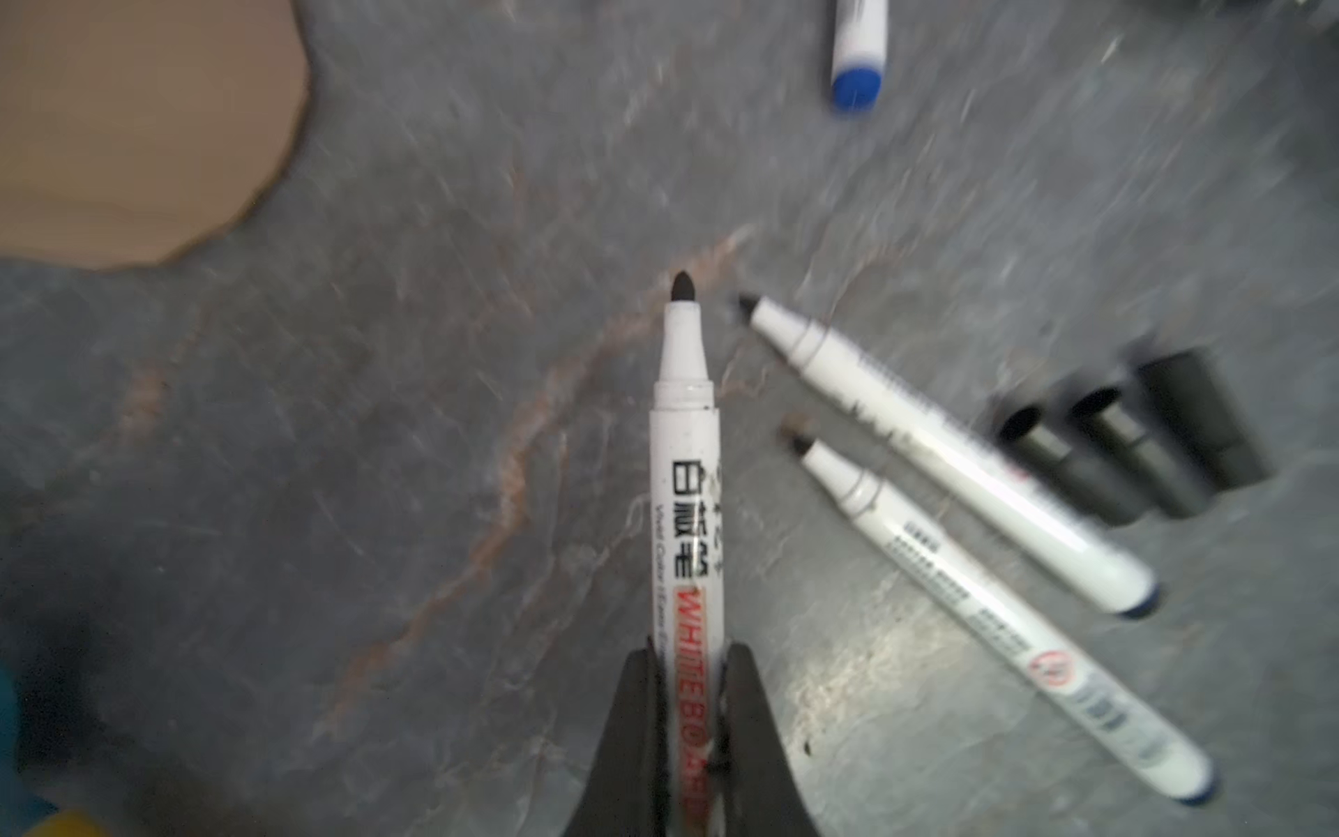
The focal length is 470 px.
1. the white pen at <1109, 577>, width
[millimeters]
15 mm
2. How far is the white pen at <1109, 577> from me, looking through this camera (millimeters)?
Somewhere near 116 mm.
